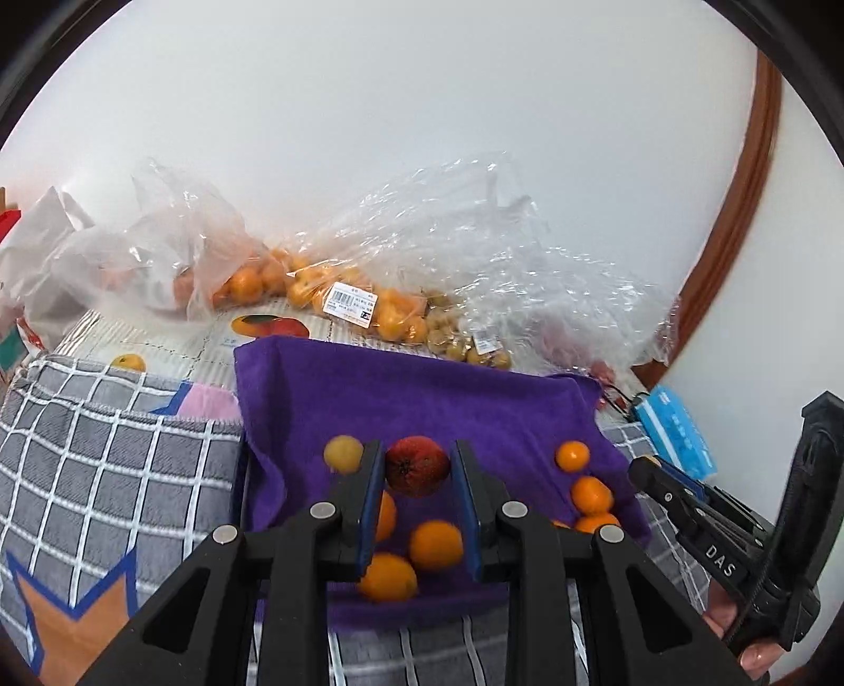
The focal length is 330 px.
[request] To bring the purple towel at (303, 391) over to the large orange at (590, 496), does the robot need to move it down or up in the image? Answer in JSON.
[reply] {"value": "down"}
[request] Taking the small red fruit at (417, 465) as the reference point, is the large orange at (590, 496) to the right or to the left in the picture? Answer in JSON.
[reply] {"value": "right"}
[request] Can you tell me if the purple towel at (303, 391) is right or left of the large orange at (590, 496) in this shot? Answer in JSON.
[reply] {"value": "left"}
[request] Looking at the gripper camera image, is the small red fruit at (417, 465) narrower than 1 centimeter? Answer in JSON.
[reply] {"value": false}
[request] to bring the large orange at (590, 496) to the small red fruit at (417, 465), closer to camera or farther from camera? Answer in JSON.
[reply] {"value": "closer"}
